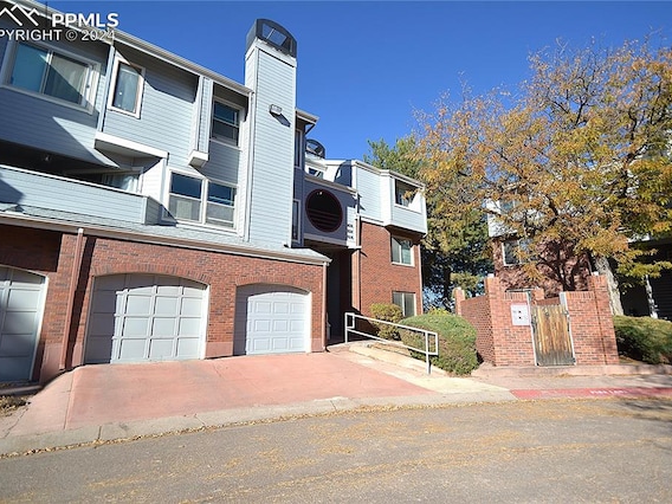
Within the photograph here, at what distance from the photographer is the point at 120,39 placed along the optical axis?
11.8m

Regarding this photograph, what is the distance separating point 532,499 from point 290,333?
937cm

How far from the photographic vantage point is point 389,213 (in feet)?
66.2

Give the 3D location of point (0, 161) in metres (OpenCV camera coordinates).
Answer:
(-10.15, -2.74, 11.42)

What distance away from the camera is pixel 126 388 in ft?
24.6

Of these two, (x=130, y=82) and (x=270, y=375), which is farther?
(x=130, y=82)

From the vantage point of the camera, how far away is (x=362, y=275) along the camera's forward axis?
60.2ft

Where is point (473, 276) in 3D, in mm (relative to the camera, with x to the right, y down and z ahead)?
(10369, 1820, 26965)

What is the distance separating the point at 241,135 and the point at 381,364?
10.1 meters

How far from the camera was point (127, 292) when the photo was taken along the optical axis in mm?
9515

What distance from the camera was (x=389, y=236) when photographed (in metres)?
20.3

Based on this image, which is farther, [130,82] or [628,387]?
[130,82]

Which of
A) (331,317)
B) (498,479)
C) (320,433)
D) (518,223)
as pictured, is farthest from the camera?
(331,317)

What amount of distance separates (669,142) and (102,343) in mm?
21199

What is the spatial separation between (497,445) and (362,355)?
24.9 feet

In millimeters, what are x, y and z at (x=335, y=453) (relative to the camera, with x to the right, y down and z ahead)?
(-3, 2621, 4734)

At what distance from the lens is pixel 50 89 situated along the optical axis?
11.1m

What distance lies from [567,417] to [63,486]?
24.7 ft

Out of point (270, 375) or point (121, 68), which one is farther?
point (121, 68)

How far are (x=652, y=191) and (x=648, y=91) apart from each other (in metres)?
4.01

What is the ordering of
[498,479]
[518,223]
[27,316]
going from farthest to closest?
[518,223]
[27,316]
[498,479]

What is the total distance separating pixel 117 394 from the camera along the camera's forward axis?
282 inches

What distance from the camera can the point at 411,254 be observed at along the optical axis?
69.8 ft
